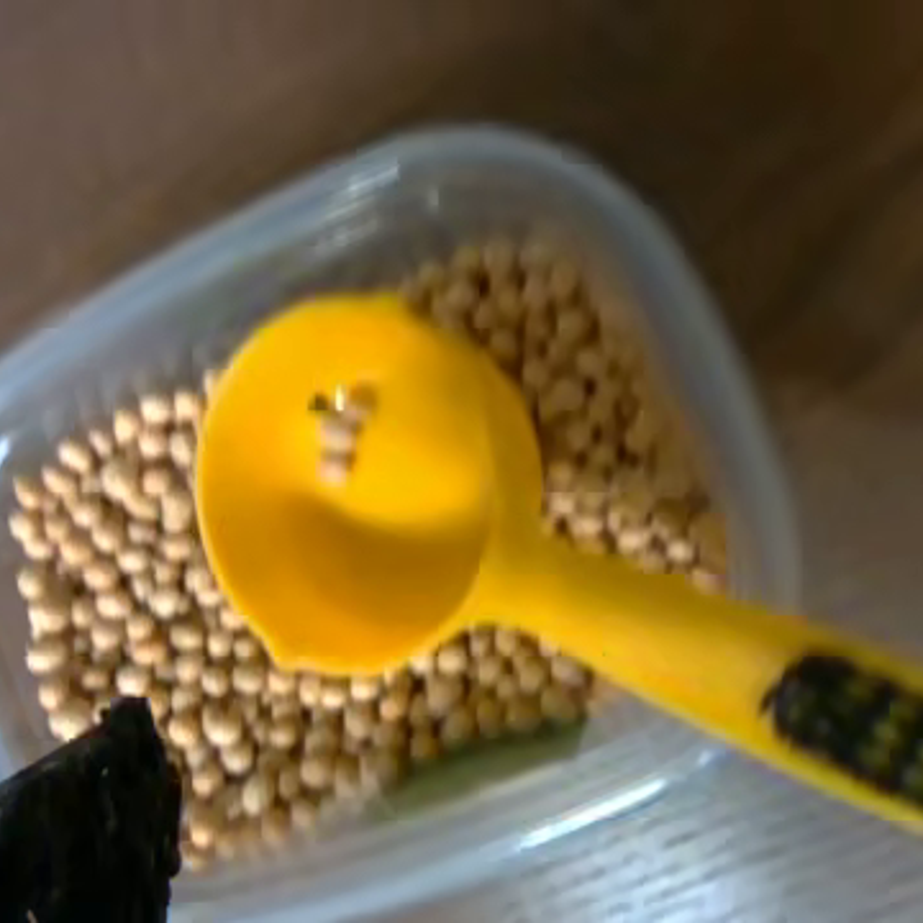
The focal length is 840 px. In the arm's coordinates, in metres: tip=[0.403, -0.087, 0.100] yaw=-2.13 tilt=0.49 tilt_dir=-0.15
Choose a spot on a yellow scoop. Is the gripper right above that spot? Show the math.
Yellow scoop: at (388, 552)
Going straight down, the gripper lands at: (606, 677)
Error right in the picture: about -0.048 m
Error up in the picture: about 0.017 m
Picture right, in the arm's axes = (cos(yaw), sin(yaw)) = (cos(-2.13), sin(-2.13)) = (-0.531, -0.848)
Picture up, in the arm's axes = (-sin(yaw), cos(yaw)) = (0.848, -0.531)
Move = error right * picture right + error up * picture up = -0.048 * (-0.531, -0.848) + 0.017 * (0.848, -0.531) = (0.040, 0.032) m
Goal = tip + move = (0.403, -0.087) + (0.040, 0.032) = (0.443, -0.055) m
Distance to move = sqrt(0.040^2 + 0.032^2) = 0.051 m
Lined up (within 0.02 m)? 0.051 >= 0.02, so no
